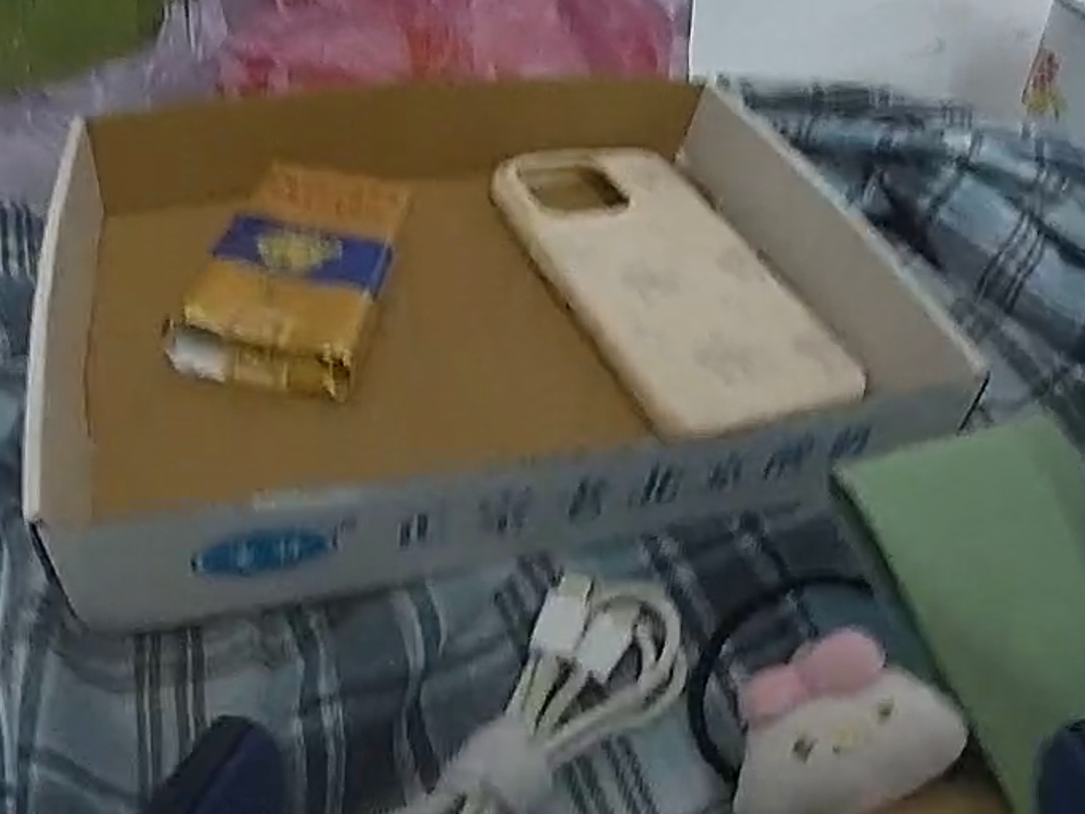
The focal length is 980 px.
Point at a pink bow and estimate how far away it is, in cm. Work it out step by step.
Pixel: (843, 658)
Endpoints: (739, 699), (881, 649)
Span in the image = √((881 - 739)² + (699 - 649)²) = 151 px
Physical span ≈ 3.0 cm
Depth = focal length · physical span / span in the image = 980 · 3.0 / 151 = 19.5 cm
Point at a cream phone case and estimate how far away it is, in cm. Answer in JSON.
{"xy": [711, 344], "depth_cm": 28.8}
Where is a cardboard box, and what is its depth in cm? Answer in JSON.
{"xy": [147, 522], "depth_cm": 17.1}
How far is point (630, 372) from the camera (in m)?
0.275
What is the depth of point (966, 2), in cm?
50.8
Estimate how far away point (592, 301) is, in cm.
29.2
